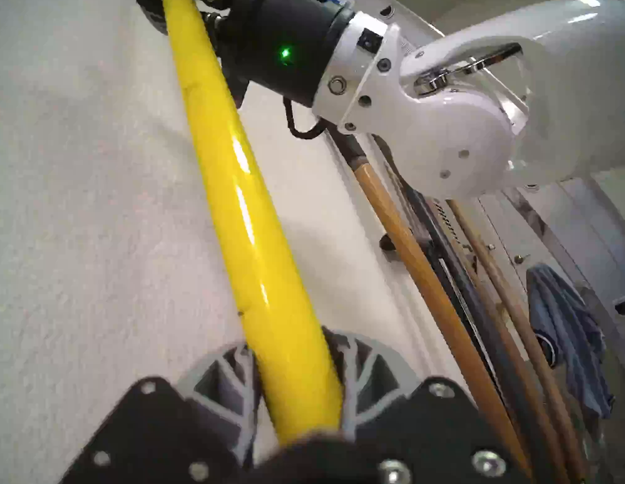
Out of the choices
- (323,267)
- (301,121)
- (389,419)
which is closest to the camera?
(389,419)

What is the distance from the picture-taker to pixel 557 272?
998 mm

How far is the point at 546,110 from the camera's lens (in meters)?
0.15

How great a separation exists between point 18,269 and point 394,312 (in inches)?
17.72

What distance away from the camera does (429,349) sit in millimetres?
515

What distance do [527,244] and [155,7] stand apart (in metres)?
2.93

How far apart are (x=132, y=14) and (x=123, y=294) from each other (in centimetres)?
33.3

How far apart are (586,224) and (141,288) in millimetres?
726

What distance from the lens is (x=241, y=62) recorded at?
19.2cm

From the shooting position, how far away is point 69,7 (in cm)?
21.8

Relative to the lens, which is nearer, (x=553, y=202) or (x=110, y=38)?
(x=110, y=38)

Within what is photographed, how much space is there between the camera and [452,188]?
0.19m

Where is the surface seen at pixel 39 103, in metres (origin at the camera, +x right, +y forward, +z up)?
(-0.185, 0.167, 0.096)

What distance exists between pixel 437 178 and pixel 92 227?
21.8cm

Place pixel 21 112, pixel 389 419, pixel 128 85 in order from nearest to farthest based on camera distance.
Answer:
pixel 389 419
pixel 21 112
pixel 128 85

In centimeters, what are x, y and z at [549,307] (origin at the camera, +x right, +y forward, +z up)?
(80.6, 94.8, -21.8)

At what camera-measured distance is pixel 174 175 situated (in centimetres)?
24.0

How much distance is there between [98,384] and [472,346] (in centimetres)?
46.1

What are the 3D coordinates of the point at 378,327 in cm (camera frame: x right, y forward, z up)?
(8.9, 40.3, -11.4)

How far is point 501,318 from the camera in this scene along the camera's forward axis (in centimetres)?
61.6

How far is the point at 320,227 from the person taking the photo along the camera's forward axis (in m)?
0.40

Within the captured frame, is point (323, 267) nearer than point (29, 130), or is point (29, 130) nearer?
point (29, 130)
